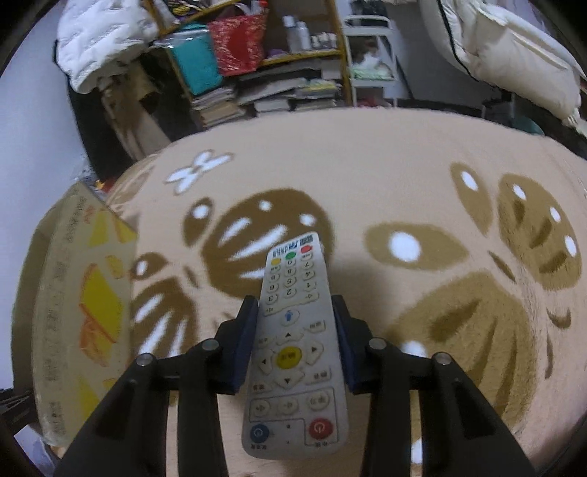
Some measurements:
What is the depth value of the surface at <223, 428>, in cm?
11.6

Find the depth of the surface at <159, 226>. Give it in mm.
234

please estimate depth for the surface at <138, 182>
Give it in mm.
343

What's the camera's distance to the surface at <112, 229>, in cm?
19.0

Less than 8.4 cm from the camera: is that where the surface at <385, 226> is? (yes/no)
No.

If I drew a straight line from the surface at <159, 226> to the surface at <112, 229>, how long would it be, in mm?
60

